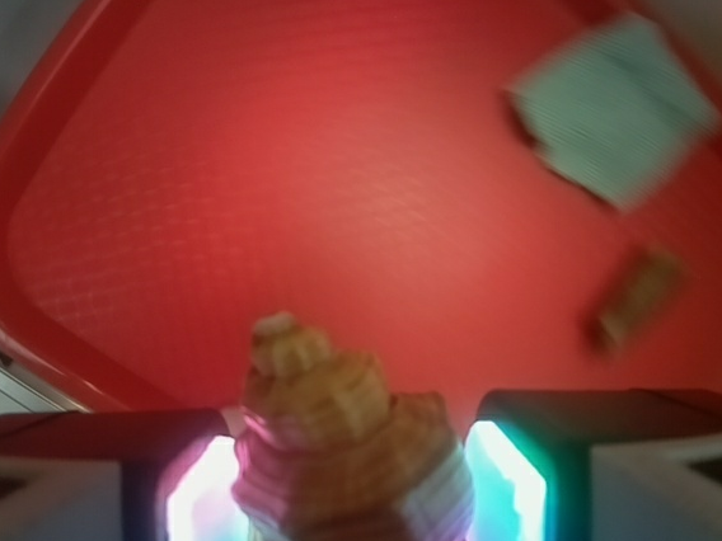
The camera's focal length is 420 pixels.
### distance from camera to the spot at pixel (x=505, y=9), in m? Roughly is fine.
0.20 m.

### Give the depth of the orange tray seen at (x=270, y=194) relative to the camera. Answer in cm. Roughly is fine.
19 cm.

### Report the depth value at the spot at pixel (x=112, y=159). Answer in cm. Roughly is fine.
18 cm.

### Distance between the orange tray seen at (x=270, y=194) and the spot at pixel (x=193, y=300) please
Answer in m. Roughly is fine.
0.06 m.

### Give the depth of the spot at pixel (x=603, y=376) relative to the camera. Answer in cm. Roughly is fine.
22 cm.

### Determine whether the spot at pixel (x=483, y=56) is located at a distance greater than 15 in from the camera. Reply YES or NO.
NO.

